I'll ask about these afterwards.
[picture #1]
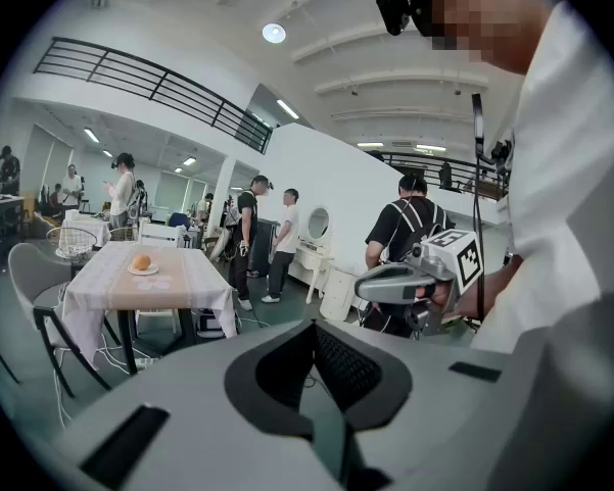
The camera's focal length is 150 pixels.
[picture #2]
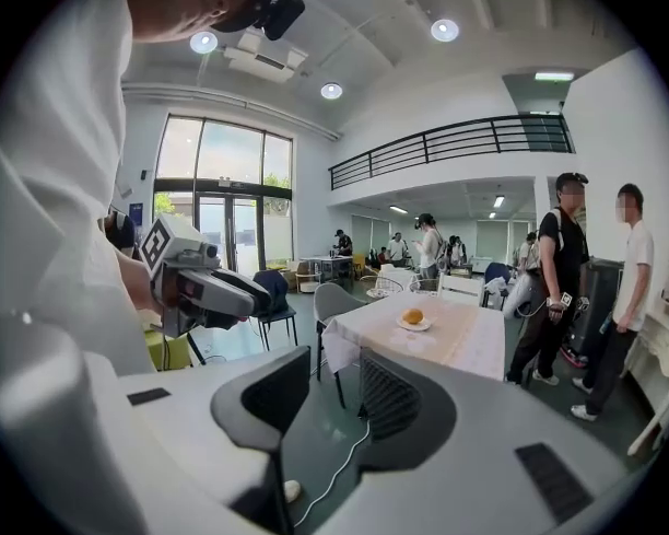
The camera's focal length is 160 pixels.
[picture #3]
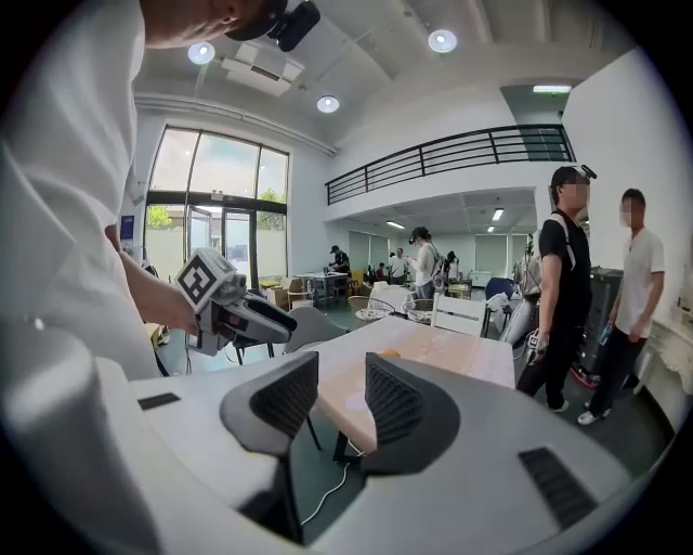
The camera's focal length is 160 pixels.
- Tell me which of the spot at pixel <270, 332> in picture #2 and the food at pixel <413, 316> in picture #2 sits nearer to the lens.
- It's the food at pixel <413, 316> in picture #2.
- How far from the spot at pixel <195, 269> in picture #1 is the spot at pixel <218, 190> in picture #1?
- Around 3.27 meters, point to point.
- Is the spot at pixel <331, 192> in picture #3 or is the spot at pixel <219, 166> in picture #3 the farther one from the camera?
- That would be the spot at pixel <331, 192> in picture #3.
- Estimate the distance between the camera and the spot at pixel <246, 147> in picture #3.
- Roughly 3.42 meters.
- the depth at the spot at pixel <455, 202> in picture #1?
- Estimated at 2.44 meters.
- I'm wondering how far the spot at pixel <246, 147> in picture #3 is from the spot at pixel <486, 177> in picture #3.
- Just about 5.72 meters.
